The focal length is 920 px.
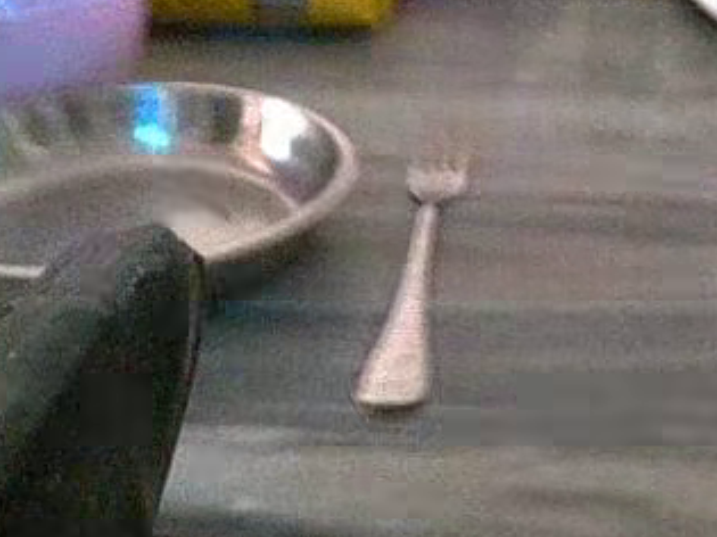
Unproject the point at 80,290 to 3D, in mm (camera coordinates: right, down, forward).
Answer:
(-23, 2, 81)

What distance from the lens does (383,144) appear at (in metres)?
0.403

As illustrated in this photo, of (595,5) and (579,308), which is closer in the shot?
(579,308)

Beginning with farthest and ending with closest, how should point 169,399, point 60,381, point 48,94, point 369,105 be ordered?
point 369,105
point 48,94
point 169,399
point 60,381

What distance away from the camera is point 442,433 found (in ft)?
0.791

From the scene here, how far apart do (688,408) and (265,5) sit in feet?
1.176

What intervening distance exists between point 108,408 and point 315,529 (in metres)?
0.155

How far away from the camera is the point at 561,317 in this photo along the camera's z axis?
0.286 m

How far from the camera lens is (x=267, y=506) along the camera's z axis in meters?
0.225

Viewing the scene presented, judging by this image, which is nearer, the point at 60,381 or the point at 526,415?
the point at 60,381

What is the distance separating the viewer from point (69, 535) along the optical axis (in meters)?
0.070

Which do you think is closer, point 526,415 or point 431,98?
point 526,415

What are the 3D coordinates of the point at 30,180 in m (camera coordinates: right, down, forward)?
(-0.120, -0.033, 0.353)

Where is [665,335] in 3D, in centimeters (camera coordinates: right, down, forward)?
(9.4, 2.0, 27.6)

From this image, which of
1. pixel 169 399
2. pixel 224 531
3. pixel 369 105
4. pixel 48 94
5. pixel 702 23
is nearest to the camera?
pixel 169 399

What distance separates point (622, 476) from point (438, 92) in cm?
28.3

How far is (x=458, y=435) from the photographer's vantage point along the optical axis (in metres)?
0.240

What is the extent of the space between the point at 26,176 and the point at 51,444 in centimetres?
30.7

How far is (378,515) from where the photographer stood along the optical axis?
221 millimetres

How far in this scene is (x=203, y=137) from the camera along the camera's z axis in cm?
37.0

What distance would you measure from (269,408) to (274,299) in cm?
5.3

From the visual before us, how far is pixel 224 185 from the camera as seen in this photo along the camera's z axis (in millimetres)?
351

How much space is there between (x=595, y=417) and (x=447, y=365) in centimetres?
4.5
